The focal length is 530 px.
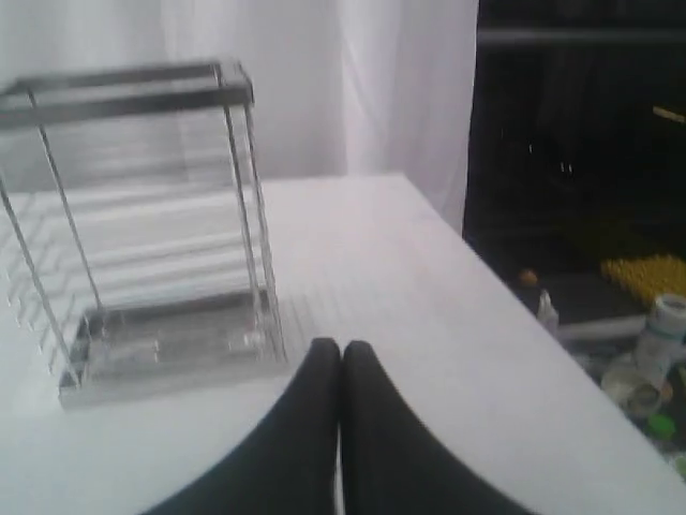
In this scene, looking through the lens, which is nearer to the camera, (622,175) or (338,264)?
(338,264)

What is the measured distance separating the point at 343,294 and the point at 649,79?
4.770 ft

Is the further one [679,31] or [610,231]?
[610,231]

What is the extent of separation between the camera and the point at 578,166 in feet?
5.488

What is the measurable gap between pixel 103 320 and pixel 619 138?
1627 millimetres

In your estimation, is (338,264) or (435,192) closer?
(338,264)

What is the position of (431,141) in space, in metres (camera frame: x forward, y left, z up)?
(0.804, -0.136, 0.137)

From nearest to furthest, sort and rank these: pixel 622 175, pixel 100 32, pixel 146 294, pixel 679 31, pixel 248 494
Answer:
pixel 248 494 → pixel 146 294 → pixel 100 32 → pixel 679 31 → pixel 622 175

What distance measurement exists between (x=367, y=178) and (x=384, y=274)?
258mm

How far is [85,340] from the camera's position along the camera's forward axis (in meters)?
0.427

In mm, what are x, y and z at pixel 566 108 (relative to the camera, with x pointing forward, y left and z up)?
(1573, -664, 362)

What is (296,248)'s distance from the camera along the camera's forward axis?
1.880 ft

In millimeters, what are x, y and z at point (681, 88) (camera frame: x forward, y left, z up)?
(1558, -992, 418)

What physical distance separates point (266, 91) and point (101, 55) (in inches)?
7.95

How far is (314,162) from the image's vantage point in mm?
783

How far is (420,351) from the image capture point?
16.37 inches

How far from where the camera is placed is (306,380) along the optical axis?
0.088 m

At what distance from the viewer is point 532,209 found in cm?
170.6

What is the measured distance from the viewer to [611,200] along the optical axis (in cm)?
172.7

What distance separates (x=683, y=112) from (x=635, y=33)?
1.414ft

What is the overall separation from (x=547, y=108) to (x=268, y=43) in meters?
1.133

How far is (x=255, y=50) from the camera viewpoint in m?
0.681

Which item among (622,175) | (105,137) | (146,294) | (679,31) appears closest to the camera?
(146,294)
